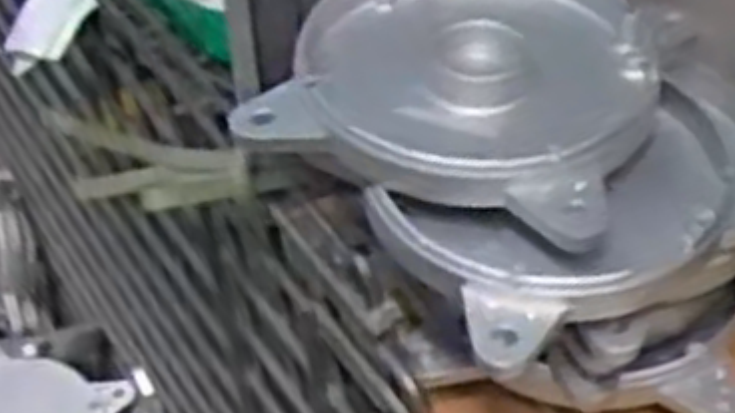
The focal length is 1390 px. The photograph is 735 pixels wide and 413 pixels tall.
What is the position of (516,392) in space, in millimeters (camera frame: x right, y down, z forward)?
(62, 77, 571)

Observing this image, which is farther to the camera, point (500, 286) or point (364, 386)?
point (364, 386)

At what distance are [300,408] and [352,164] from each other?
20.1 centimetres

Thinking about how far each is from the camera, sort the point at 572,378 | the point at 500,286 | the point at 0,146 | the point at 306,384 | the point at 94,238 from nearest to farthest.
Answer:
1. the point at 500,286
2. the point at 572,378
3. the point at 306,384
4. the point at 94,238
5. the point at 0,146

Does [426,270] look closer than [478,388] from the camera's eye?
Yes

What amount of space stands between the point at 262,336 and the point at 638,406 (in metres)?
0.201

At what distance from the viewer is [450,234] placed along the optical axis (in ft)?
1.683

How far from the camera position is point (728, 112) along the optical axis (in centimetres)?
59.5

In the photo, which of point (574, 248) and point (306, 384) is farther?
point (306, 384)

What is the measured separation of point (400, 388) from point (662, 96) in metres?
0.160

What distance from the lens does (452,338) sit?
22.36 inches

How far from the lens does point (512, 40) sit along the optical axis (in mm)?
555

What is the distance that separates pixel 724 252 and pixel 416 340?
13.3cm

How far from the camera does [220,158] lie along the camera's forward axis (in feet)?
1.815

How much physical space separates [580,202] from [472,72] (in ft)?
0.247

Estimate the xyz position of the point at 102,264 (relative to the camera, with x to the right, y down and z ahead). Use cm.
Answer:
(-18.4, 4.1, 98.1)

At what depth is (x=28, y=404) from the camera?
1073 millimetres

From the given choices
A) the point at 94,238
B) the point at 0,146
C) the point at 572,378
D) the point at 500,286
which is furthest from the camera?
the point at 0,146

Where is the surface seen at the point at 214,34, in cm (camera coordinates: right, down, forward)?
(-8.0, -9.0, 73.9)

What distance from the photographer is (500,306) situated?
1.586ft

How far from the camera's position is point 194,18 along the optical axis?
734 mm

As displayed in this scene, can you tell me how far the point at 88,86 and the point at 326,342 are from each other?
240mm

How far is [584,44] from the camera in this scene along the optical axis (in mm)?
571
